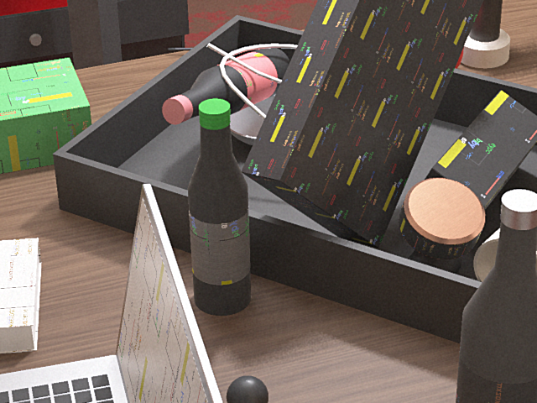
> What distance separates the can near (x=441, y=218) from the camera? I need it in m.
Estimated at 1.4 m.
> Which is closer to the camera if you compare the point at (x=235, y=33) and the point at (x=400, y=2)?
The point at (x=400, y=2).
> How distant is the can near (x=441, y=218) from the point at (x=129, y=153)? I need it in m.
Around 0.4 m.
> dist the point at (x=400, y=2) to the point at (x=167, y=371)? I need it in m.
Roughly 0.5 m.
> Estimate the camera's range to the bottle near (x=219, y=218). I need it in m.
The depth is 1.4 m.
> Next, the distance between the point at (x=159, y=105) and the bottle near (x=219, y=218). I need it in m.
Approximately 0.4 m.
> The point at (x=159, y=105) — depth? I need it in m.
It's 1.7 m away.
